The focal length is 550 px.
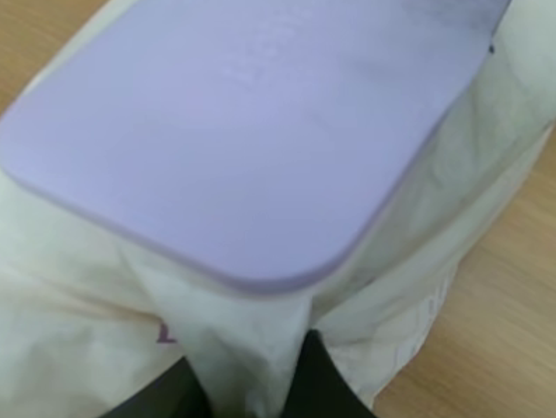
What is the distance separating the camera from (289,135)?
10.2cm

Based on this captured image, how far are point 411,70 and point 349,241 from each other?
43 mm

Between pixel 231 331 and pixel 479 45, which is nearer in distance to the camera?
pixel 231 331

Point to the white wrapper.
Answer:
[20, 312]

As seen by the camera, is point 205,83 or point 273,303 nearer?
point 273,303

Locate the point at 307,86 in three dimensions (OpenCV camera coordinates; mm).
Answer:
(6, -24, 109)

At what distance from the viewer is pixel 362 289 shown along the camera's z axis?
0.131m

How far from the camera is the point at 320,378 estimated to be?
0.095 m

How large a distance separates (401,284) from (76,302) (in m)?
0.079

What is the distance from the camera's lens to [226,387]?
0.098 meters

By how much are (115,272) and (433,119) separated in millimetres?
70

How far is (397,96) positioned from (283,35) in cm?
2.9

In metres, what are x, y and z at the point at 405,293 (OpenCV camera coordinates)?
(0.036, 0.024, 0.149)

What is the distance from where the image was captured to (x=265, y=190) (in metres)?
0.096

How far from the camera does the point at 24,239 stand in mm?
115

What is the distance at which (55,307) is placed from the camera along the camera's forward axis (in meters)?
0.120

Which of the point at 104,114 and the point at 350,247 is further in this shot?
the point at 104,114

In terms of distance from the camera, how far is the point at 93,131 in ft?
0.353

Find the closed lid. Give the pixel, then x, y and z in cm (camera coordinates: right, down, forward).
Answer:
(272, 86), at (-0.1, -2.4, 11.0)
